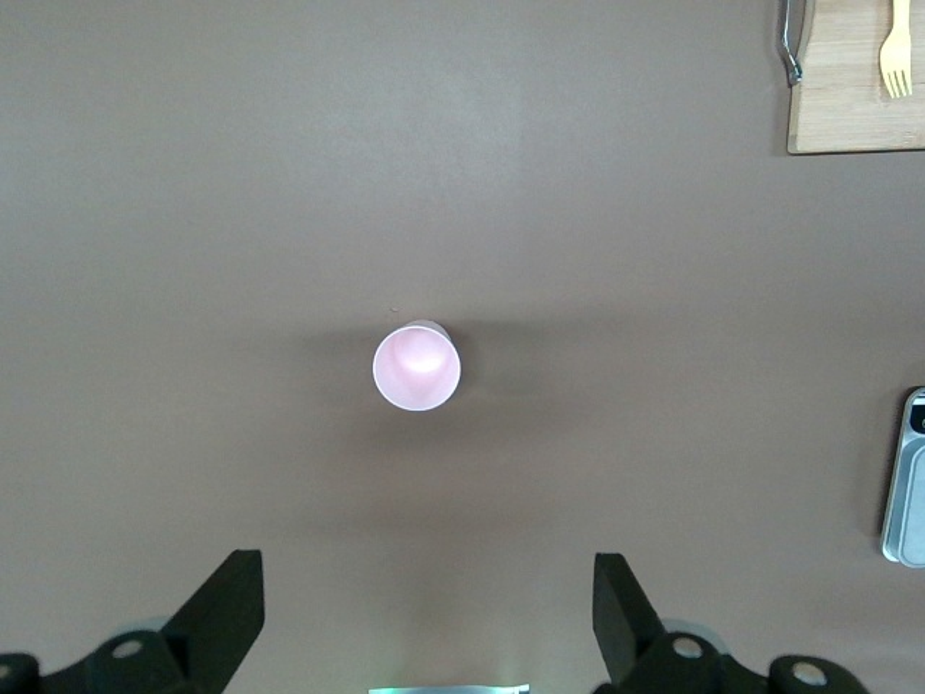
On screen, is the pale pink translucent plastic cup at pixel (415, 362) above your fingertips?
yes
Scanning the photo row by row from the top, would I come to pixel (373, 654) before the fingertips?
no
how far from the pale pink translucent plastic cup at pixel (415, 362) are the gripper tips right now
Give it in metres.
0.395 metres
